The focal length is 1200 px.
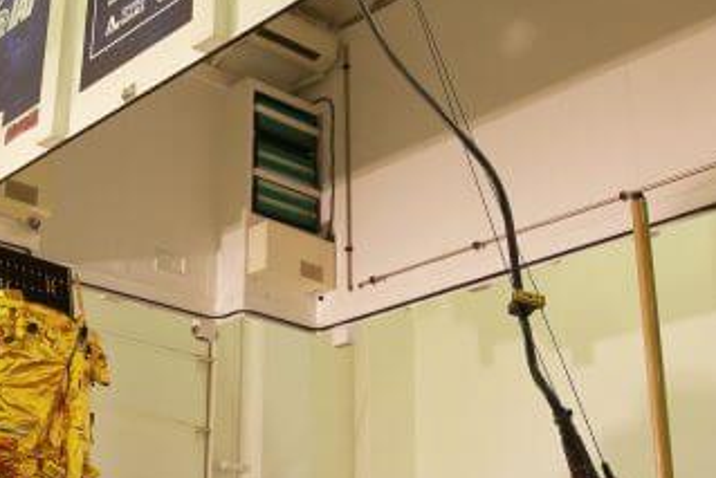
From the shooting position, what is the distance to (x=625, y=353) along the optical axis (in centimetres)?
820

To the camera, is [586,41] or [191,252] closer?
[586,41]

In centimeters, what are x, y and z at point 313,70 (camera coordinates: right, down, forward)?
(-18, -65, 457)

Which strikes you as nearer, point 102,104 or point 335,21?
point 102,104

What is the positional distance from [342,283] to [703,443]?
3911 millimetres

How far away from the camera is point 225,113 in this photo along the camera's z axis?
461cm

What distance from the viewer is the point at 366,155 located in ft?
14.5

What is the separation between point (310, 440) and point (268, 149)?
4.75 meters

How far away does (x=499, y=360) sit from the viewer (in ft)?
29.3

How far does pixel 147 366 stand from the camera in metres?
8.00

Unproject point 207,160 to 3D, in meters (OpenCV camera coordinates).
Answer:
(-0.59, -0.31, 4.63)

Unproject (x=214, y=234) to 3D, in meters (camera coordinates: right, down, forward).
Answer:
(-0.56, -0.02, 4.61)

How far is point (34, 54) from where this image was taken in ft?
13.9

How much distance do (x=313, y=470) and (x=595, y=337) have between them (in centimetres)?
230

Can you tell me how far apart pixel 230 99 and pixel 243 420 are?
169 inches

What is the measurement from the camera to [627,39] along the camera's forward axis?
147 inches

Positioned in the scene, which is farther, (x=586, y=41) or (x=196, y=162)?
(x=196, y=162)

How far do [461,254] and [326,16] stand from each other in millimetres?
1088

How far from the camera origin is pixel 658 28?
12.0 ft

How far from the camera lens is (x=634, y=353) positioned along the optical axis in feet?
26.7

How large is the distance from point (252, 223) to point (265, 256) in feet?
0.46
